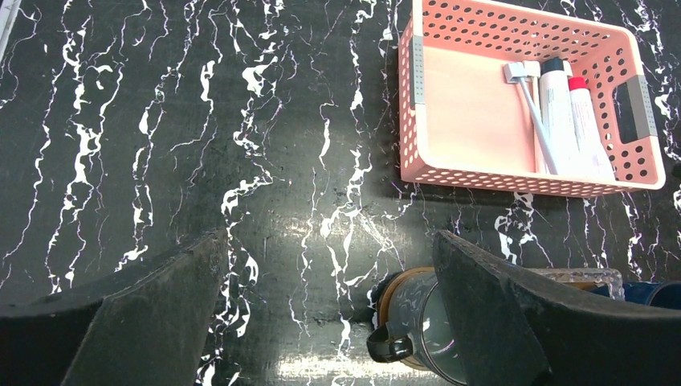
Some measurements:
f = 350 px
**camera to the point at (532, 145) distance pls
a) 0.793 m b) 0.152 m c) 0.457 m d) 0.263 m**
c) 0.457 m

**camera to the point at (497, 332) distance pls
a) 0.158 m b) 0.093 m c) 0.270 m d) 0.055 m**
b) 0.093 m

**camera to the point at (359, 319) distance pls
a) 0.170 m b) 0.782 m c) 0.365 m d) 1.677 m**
c) 0.365 m

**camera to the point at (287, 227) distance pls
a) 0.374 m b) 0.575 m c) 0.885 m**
a) 0.374 m

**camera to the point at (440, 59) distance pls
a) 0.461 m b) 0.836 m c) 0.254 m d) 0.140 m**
a) 0.461 m

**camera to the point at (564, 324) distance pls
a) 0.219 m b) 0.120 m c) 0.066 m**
c) 0.066 m

